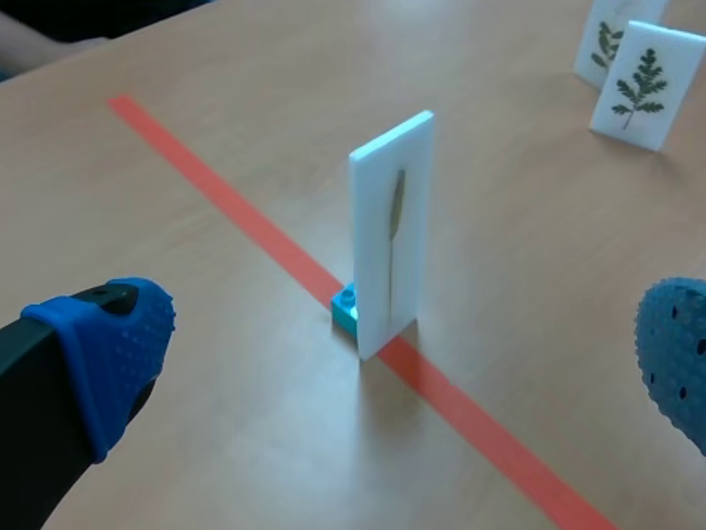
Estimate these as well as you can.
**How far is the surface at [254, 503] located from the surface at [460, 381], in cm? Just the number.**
12.7

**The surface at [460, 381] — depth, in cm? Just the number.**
32.5

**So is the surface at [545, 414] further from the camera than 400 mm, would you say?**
nope

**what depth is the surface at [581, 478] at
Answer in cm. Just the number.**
28.9

